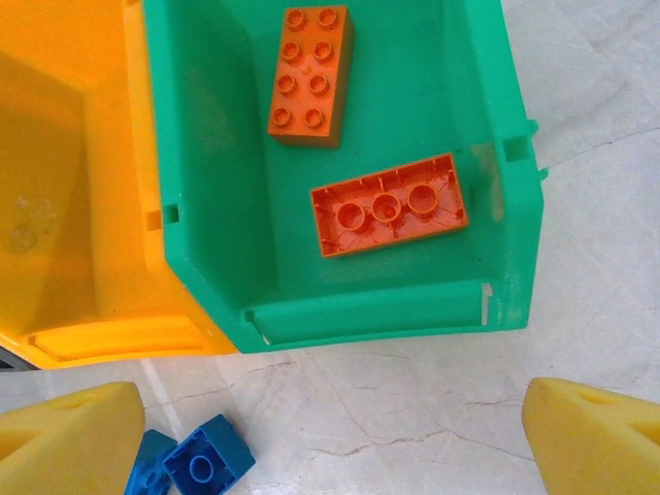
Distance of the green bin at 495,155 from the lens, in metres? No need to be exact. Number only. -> 0.12
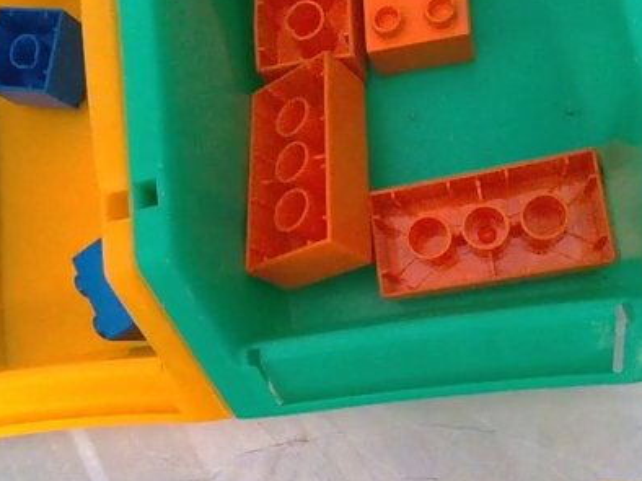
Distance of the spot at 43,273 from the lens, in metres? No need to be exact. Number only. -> 0.25
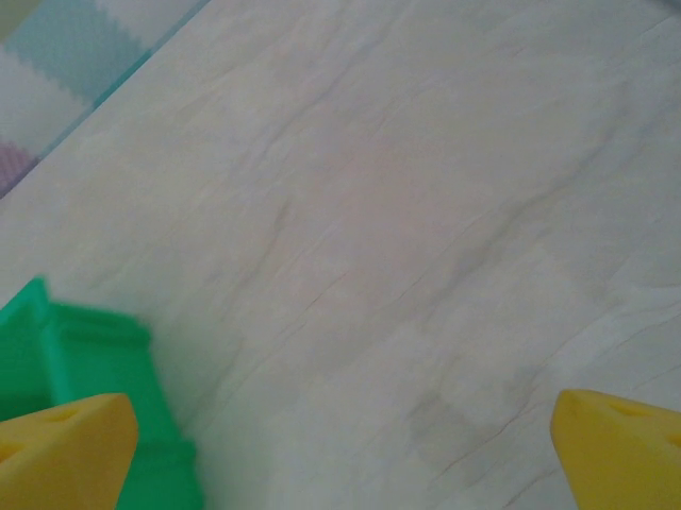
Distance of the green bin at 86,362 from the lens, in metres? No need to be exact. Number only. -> 0.24
